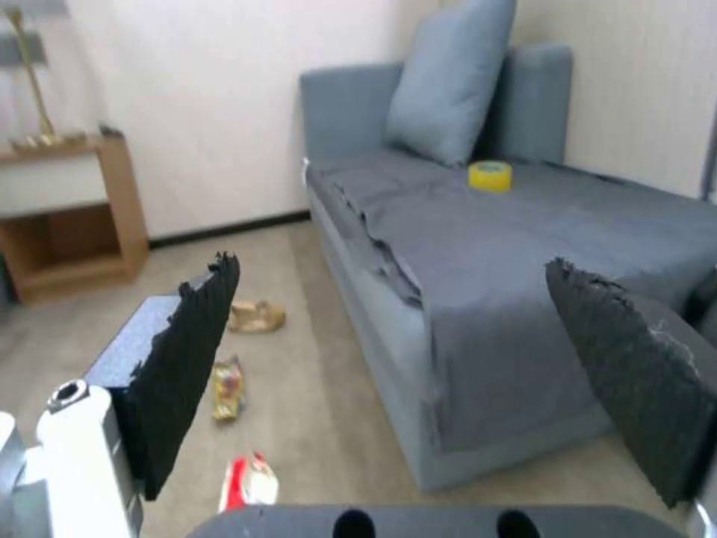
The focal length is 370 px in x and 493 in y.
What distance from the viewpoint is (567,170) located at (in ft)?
3.649

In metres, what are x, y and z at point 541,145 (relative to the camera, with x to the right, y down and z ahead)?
(0.602, -0.309, 1.197)

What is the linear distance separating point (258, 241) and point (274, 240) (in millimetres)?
81

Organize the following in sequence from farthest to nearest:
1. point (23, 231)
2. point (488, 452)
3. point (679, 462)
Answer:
point (23, 231)
point (488, 452)
point (679, 462)

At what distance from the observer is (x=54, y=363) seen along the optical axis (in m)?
1.113

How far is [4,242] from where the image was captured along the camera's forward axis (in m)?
1.364

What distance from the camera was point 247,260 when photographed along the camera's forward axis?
5.364 feet

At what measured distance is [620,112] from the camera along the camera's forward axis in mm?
1026

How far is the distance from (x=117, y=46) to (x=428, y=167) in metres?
1.425

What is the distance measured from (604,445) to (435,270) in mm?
466

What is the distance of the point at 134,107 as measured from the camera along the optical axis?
166.2 centimetres

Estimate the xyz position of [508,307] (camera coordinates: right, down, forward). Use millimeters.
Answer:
(231, 44, 559)

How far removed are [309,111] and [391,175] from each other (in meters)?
0.698

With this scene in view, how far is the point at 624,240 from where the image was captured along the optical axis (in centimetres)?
70.2

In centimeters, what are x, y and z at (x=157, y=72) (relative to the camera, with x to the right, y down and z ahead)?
(-92.2, -67.6, 165.1)

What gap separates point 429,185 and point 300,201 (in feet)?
3.420

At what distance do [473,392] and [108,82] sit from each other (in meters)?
1.840

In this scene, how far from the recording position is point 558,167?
113.9 centimetres

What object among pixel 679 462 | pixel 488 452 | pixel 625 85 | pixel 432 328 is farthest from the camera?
pixel 625 85

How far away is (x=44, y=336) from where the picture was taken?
1.240m

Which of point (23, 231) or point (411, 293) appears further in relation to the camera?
point (23, 231)

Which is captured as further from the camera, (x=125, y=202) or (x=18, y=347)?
(x=125, y=202)

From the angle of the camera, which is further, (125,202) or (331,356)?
(125,202)
